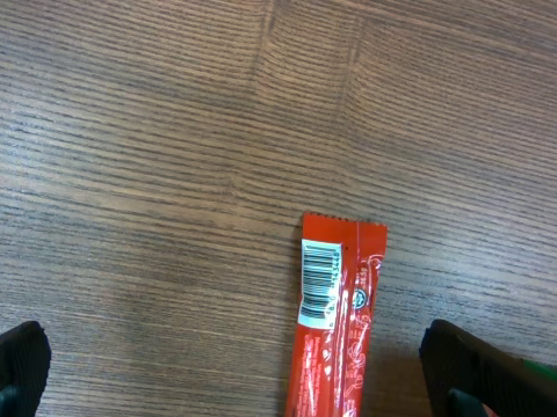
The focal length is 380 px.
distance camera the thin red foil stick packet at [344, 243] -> ~14.6 cm
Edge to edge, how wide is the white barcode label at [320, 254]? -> ~1.4 cm
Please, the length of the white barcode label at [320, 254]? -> ~3.2 cm
